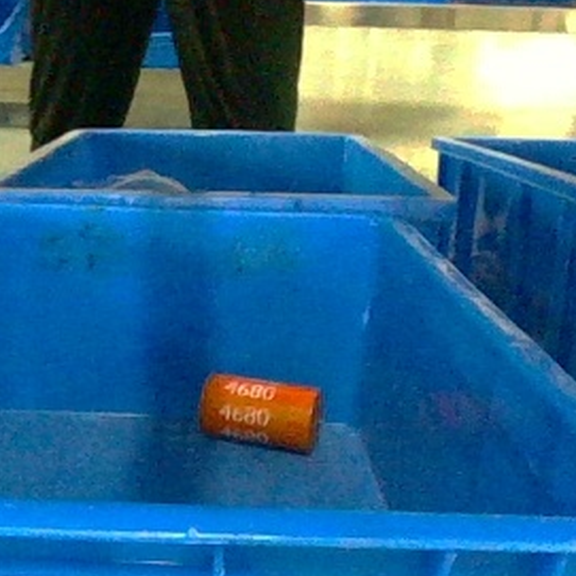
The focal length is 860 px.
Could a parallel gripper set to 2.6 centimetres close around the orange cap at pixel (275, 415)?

no

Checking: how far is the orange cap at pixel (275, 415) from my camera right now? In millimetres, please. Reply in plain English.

In this image, the depth of the orange cap at pixel (275, 415) is roughly 573 millimetres.

